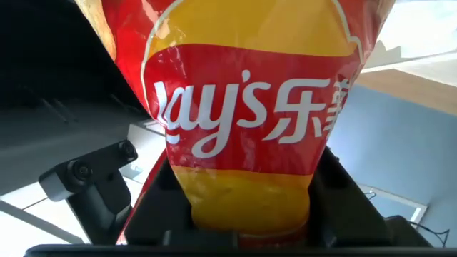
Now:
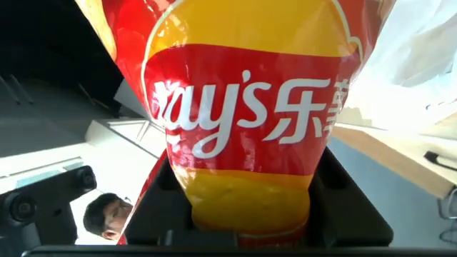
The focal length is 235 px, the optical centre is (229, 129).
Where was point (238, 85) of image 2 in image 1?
moved
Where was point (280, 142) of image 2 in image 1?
moved
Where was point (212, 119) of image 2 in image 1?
moved
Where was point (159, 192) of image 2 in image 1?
on the gripper
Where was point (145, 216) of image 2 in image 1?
on the gripper
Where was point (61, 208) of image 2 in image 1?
[112, 172]
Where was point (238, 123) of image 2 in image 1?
moved
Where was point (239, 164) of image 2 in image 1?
moved
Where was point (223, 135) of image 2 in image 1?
moved
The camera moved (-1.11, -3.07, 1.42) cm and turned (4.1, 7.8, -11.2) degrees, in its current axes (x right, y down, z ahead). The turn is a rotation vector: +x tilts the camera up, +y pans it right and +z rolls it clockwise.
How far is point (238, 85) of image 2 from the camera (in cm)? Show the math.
In image 1: it moved, so can't triangulate
Estimated depth ~ 5.8 cm
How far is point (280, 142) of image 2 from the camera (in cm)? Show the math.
In image 1: it moved, so can't triangulate
Estimated depth ~ 6.3 cm
